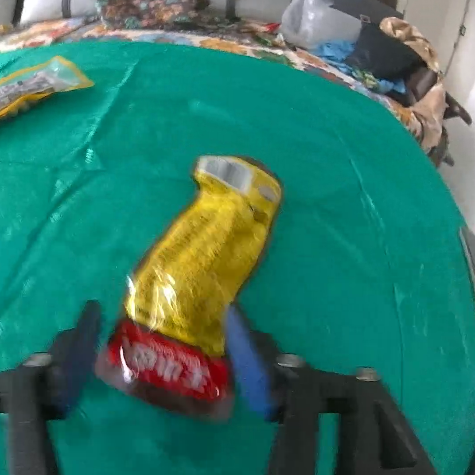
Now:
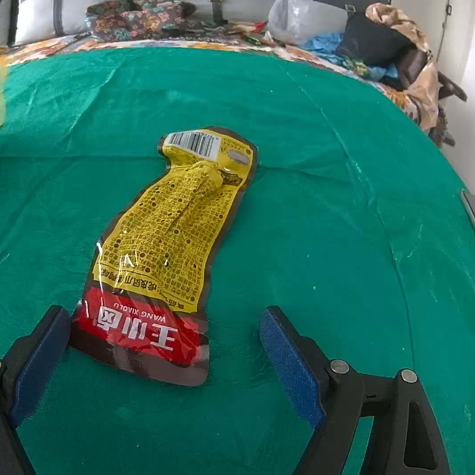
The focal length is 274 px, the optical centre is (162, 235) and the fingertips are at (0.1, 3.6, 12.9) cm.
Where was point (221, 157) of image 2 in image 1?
[253, 193]
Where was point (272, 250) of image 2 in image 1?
[291, 294]
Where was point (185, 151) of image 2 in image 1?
[219, 182]
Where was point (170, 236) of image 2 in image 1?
[207, 279]
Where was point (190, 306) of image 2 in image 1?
[219, 348]
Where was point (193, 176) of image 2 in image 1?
[227, 213]
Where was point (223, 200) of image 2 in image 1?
[254, 241]
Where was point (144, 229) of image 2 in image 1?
[180, 268]
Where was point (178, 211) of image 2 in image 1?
[214, 253]
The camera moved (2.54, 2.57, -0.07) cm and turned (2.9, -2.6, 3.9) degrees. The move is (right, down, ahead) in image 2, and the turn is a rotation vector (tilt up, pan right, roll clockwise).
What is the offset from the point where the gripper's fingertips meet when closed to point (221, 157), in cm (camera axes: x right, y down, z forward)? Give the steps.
Same point in image 1: (253, 193)
Lens distortion: small
Without the rotation = (253, 193) rotated by (-2.9, 2.6, -3.9) degrees = (264, 200)
Parallax in x = 264 - 221 = 43 px
Pixels from centre = 264 - 162 = 102 px
Depth = (focal length * move right - pixels from centre * move ahead) / parallax = (274 * 2.54 - 102 * (-0.07)) / 43 = (695.96 - (-7.14)) / 43 = 703.1 / 43 = 16.4 cm
Right of the camera ≈ 3.7 cm
Down from the camera ≈ -4.9 cm
Offset = (right, down, depth) - fingertips = (3.7, -4.9, 16.4) - (0.1, 3.6, 12.9) = (3.6, -8.5, 3.5) cm
Between the fingers? no
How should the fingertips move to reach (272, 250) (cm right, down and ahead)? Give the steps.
Same point in image 1: (291, 294)
Lens distortion: too large to triangulate
Estimated depth ≈ 14.0 cm
Right of the camera ≈ 6.0 cm
Down from the camera ≈ 0.8 cm
Offset = (right, down, depth) - fingertips = (6.0, 0.8, 14.0) - (0.1, 3.6, 12.9) = (5.9, -2.8, 1.1) cm
Between the fingers? no
